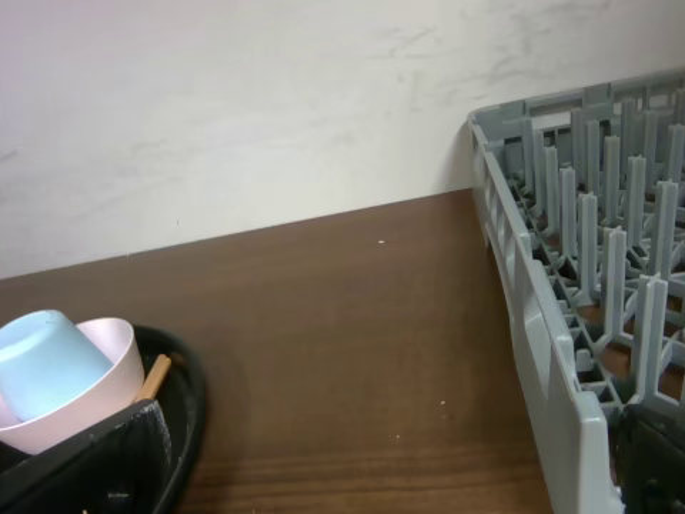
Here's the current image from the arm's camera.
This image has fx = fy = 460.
Which gripper side, right or left, should face the cup for a sideways push, as the camera sees it? Left
In normalised coordinates running from -1 at the right edge to +1 at the left edge, is the cup's horizontal coordinate negative or positive? Positive
